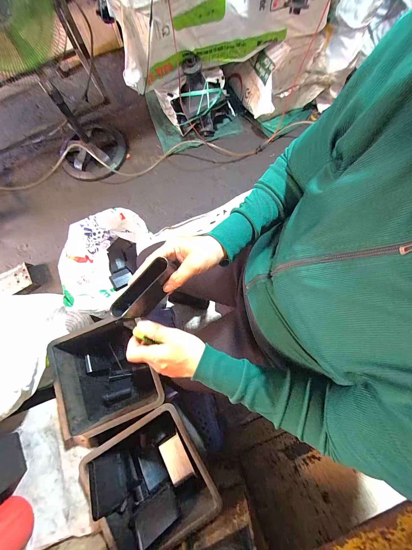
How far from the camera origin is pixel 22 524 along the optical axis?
52.0 centimetres

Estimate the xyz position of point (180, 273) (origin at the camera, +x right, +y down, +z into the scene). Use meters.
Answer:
(-0.036, -0.002, 0.312)

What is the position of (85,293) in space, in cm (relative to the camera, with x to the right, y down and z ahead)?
(-42.3, 6.4, 77.1)

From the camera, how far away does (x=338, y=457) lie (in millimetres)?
286

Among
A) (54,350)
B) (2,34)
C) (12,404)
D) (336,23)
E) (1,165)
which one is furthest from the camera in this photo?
(1,165)

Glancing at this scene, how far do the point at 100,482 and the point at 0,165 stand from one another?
5.890ft

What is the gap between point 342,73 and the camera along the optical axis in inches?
51.65

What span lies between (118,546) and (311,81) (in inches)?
80.69

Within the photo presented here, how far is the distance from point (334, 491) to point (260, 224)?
2.607 ft

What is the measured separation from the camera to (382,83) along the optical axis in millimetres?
176

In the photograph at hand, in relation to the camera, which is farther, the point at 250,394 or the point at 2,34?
the point at 2,34

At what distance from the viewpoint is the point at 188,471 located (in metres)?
0.562

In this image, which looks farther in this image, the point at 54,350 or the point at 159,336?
the point at 54,350

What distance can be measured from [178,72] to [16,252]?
1304 mm

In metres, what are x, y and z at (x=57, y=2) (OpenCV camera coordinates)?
(-0.654, -1.197, 0.969)

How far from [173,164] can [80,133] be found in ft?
1.725

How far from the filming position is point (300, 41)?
42.16 inches

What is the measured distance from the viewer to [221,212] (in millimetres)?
1232

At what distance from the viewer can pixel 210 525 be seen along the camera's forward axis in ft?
1.717

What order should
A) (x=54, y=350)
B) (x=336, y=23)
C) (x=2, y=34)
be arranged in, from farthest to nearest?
1. (x=336, y=23)
2. (x=2, y=34)
3. (x=54, y=350)

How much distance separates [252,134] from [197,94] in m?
0.401

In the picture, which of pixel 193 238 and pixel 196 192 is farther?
pixel 196 192

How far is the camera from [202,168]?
1.307m
